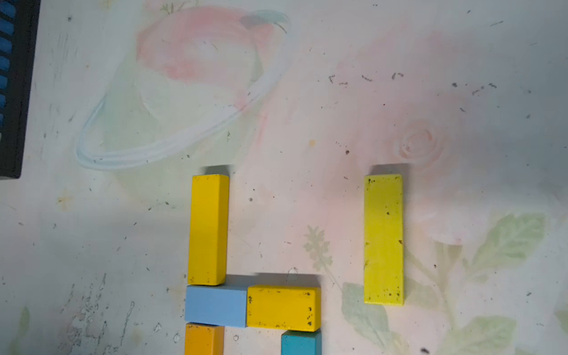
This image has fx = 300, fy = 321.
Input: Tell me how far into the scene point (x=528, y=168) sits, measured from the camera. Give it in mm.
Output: Looks like 190 mm.
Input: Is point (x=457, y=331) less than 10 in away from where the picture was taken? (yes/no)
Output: Yes
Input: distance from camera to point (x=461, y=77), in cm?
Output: Roughly 22.0 cm.
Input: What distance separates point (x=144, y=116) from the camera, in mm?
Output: Around 351 mm.
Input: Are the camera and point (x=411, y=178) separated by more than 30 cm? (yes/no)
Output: No
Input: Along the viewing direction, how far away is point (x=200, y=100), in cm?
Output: Roughly 32.3 cm from the viewpoint.
